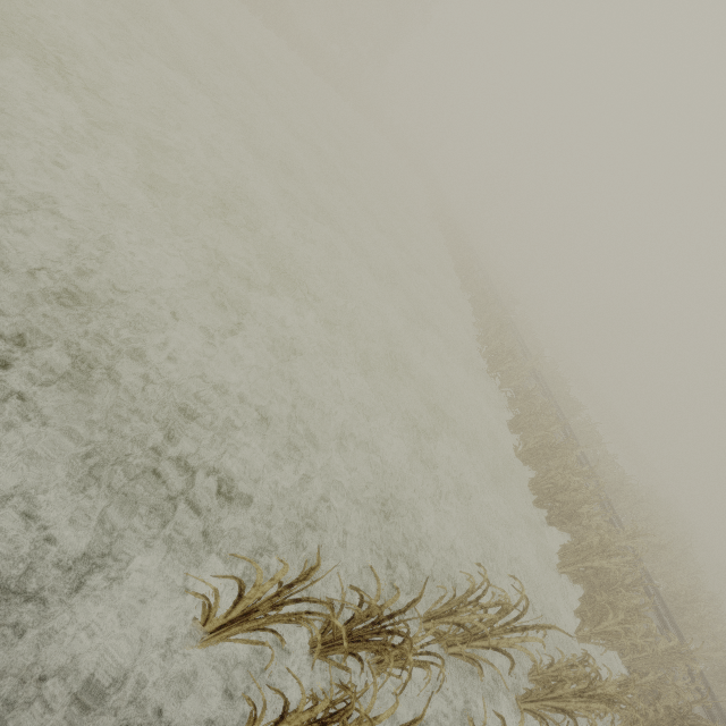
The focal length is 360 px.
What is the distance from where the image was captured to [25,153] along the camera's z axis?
5090 mm

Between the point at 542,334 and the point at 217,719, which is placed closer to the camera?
the point at 217,719

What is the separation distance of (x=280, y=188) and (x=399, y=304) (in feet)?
18.7

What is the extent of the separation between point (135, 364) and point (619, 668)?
1317 cm

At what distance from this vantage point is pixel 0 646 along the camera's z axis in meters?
2.43

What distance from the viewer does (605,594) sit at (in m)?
8.55

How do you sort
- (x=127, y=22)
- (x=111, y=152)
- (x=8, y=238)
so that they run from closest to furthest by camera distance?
(x=8, y=238)
(x=111, y=152)
(x=127, y=22)

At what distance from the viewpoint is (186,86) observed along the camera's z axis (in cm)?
1060

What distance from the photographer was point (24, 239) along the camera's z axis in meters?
4.30

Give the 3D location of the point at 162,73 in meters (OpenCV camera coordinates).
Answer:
(-5.48, -7.93, 9.93)

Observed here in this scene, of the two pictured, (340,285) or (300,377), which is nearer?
(300,377)

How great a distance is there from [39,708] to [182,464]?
2.04 meters

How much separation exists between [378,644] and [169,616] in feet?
6.12

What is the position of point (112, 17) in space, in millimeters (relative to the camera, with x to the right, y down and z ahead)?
(-6589, -9099, 9562)

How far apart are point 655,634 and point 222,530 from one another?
983 centimetres

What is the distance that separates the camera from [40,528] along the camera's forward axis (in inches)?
115

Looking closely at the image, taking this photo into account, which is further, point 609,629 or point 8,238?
point 609,629

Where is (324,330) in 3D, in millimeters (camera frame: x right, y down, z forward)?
(-883, -751, 8438)

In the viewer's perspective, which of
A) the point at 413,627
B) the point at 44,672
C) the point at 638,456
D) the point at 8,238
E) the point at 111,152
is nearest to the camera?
the point at 44,672

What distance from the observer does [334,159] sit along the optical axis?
1969 cm

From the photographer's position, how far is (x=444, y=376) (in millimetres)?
12711
